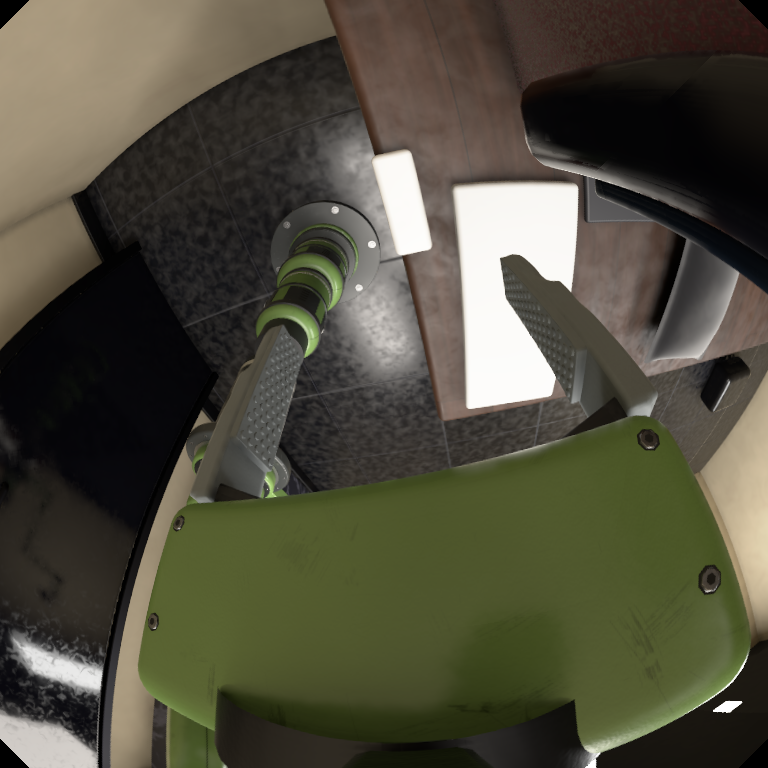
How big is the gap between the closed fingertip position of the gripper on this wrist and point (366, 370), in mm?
1386

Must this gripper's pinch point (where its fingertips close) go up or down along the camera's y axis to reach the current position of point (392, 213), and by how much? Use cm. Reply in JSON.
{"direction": "up", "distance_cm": 17.9}

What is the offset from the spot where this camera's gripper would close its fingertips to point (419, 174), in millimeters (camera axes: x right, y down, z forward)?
(40, -228, 192)

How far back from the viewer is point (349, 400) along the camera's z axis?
166.4cm

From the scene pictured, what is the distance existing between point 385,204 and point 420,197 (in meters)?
0.045

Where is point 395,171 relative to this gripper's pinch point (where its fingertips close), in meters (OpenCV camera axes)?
(0.010, -0.220, 0.176)

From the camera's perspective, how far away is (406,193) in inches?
13.26

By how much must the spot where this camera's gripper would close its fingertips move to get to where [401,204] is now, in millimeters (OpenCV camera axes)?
(17, -188, 205)

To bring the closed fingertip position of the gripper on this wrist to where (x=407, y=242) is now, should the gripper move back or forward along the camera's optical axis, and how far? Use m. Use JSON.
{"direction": "forward", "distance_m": 0.239}

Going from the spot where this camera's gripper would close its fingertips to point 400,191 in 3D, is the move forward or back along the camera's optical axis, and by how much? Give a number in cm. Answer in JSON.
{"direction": "forward", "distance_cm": 19.3}

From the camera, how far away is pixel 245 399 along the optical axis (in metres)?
0.109

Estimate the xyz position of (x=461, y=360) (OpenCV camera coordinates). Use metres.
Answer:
(0.135, -0.041, 0.535)

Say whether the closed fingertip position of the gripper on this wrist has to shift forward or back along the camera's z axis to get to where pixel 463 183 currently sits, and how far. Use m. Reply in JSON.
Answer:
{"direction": "forward", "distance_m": 0.187}

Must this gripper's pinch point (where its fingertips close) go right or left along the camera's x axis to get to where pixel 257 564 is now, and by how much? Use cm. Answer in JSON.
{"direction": "left", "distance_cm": 2.6}

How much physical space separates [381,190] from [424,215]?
0.207 feet

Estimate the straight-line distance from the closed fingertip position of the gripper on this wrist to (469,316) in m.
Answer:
0.337

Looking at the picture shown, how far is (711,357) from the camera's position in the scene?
508mm

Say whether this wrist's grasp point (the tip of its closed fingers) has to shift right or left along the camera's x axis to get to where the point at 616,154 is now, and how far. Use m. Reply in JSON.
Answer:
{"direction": "right", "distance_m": 0.082}

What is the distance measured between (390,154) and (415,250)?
132 millimetres

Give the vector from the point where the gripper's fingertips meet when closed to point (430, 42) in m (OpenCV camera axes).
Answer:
(0.050, -0.366, 0.067)
